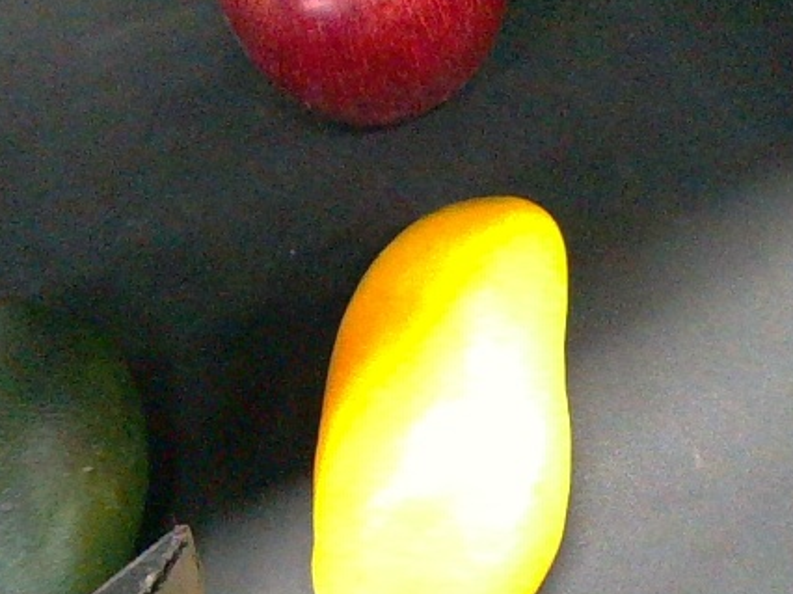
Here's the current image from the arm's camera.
Prompt: If the box drawn around the green fruit at (x=17, y=473) is expanded until it covers the mango too, which vertical edge of the box stays where it was, the right or left one?
Response: left

Prompt: If x were measured rightward from the left edge, which of the green fruit at (x=17, y=473) and the image centre would have the higher x, the centre or the object?
Response: the centre

Prompt: If pixel rows were numbered from the bottom of the photo upward, which of the green fruit at (x=17, y=473) or the red apple would sit on a lower-numbered row?
Response: the green fruit

